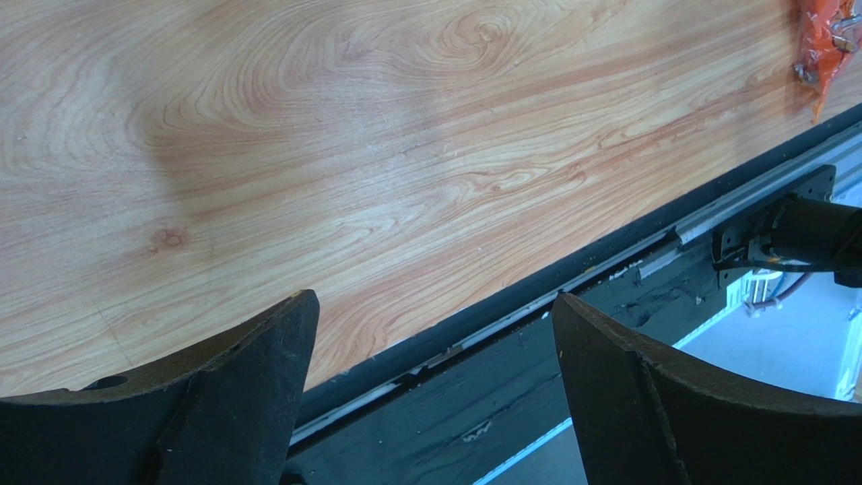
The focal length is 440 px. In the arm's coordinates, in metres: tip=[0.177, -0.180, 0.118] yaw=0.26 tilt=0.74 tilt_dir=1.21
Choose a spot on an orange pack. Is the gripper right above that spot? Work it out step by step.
Orange pack: pixel (825, 45)
Going straight down, the gripper lands at: (343, 227)
Gap right in the picture ≈ 0.424 m
Gap up in the picture ≈ 0.121 m
Picture right, in the arm's axes = (cos(yaw), sin(yaw)) = (cos(0.26), sin(0.26)) = (0.966, 0.257)
Picture up, in the arm's axes = (-sin(yaw), cos(yaw)) = (-0.257, 0.966)
Move = gap right × picture right + gap up × picture up = 0.424 × (0.966, 0.257) + 0.121 × (-0.257, 0.966) = (0.378, 0.226) m
Target = tip + move = (0.177, -0.180) + (0.378, 0.226) = (0.555, 0.046) m
Distance to move = √(0.378² + 0.226²) = 0.440 m
Lined up (within 0.02 m)? 0.440 ≥ 0.02, so no
